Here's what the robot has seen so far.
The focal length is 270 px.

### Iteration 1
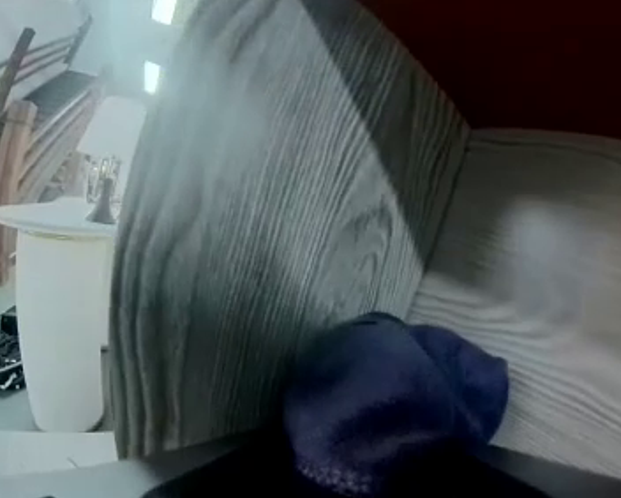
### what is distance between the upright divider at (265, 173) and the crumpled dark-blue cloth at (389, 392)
78 millimeters


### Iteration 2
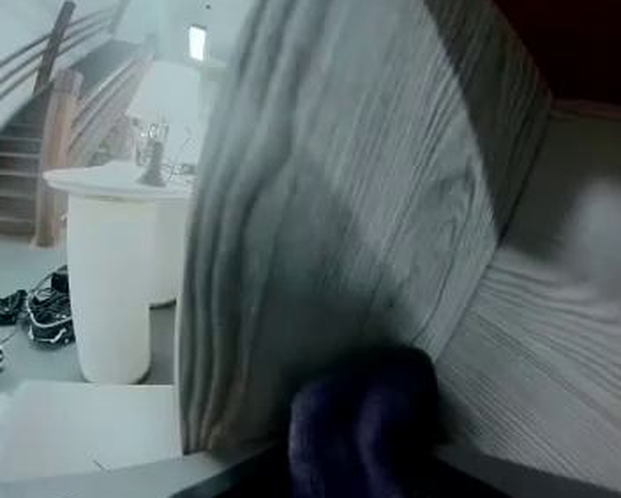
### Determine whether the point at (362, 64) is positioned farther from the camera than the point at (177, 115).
no

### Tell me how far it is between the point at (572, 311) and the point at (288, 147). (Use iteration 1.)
122 millimeters

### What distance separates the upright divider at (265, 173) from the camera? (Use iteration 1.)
84 millimeters

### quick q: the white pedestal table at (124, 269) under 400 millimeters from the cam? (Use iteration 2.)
no

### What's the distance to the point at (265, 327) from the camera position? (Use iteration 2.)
83 millimeters

